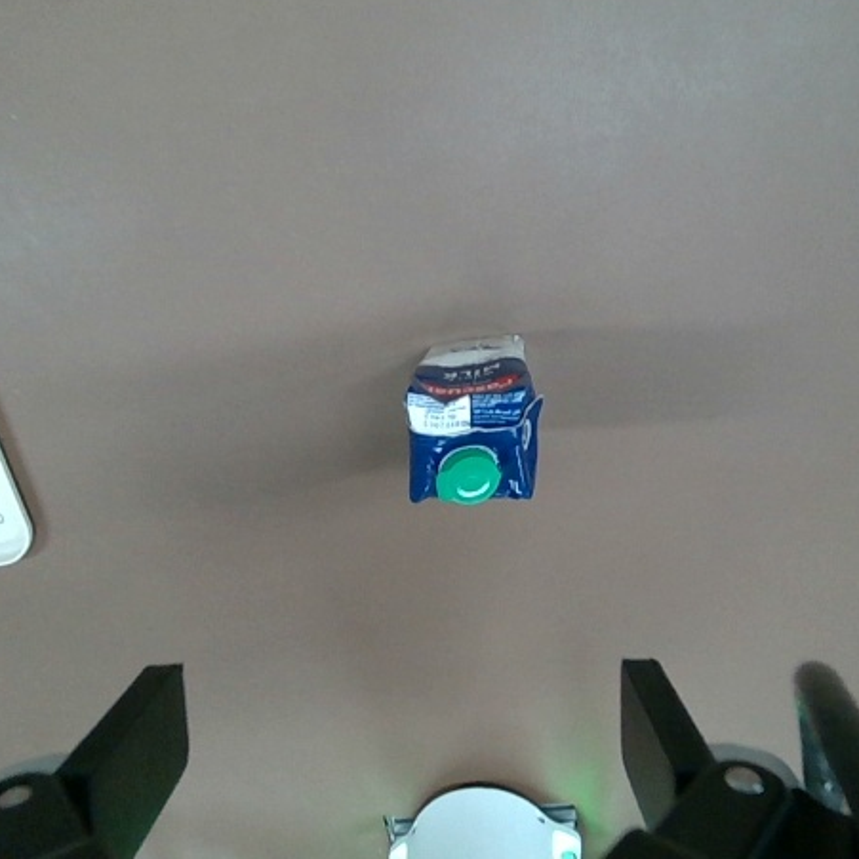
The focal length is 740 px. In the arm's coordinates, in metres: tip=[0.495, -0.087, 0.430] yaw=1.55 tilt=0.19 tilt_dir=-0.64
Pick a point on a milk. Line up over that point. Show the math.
Milk: pixel (473, 446)
Where the gripper would land: (478, 390)
Offset right in the picture ≈ -0.001 m
Offset up in the picture ≈ -0.025 m
Picture right, in the arm's axes = (cos(yaw), sin(yaw)) = (cos(1.55), sin(1.55)) = (0.021, 1.000)
Picture up, in the arm's axes = (-sin(yaw), cos(yaw)) = (-1.000, 0.021)
Move = offset right × picture right + offset up × picture up = -0.001 × (0.021, 1.000) + (-0.025) × (-1.000, 0.021) = (0.025, -0.002) m
Goal = tip + move = (0.495, -0.087) + (0.025, -0.002) = (0.520, -0.089) m
Length of the move = √(0.025² + (-0.002)²) = 0.025 m
Lined up before moving (within 0.02 m)? 0.025 ≥ 0.02, so no
